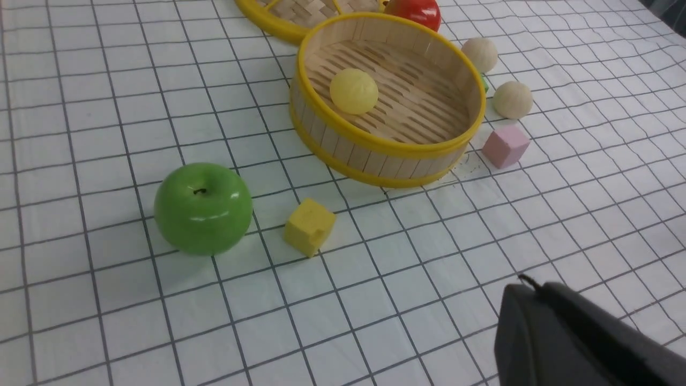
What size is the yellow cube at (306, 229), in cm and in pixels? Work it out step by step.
Real span: about 4.8 cm
Opposite edges: (294, 248), (322, 206)
Span in the image = sqrt((322 - 294)^2 + (248 - 206)^2) = 50 px
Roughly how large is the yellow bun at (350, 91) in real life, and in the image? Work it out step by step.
Real span: about 5.3 cm
Opposite edges: (329, 91), (378, 91)
Span in the image = 378 - 329 = 49 px
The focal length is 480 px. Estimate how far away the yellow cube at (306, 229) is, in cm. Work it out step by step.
Distance = focal length * real span / span in the image = 480 * 4.8 / 50 = 46.1 cm
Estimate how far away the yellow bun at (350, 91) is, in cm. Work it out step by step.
Distance = focal length * real span / span in the image = 480 * 5.3 / 49 = 51.9 cm
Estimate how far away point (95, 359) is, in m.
0.371
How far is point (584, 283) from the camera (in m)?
0.515
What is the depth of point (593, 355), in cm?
8.9
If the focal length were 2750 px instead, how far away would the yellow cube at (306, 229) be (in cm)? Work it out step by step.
Distance = focal length * real span / span in the image = 2750 * 4.8 / 50 = 264.0 cm
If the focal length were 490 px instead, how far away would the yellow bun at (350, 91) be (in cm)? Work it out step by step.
Distance = focal length * real span / span in the image = 490 * 5.3 / 49 = 53.0 cm
